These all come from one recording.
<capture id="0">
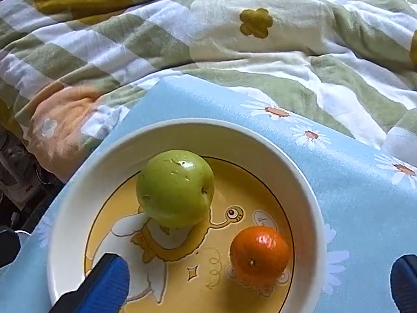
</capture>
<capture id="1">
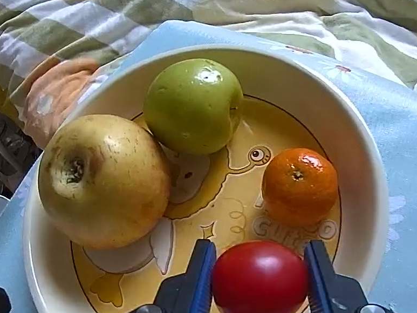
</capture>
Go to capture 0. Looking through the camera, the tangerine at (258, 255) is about 7.7 in away.
